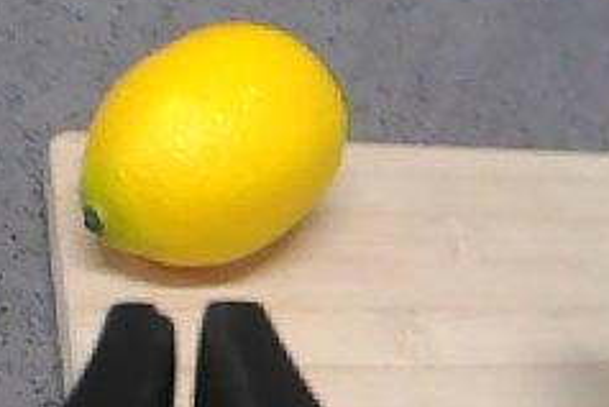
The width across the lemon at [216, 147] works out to 2.9 inches.
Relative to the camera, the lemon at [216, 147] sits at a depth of 13.6 inches.
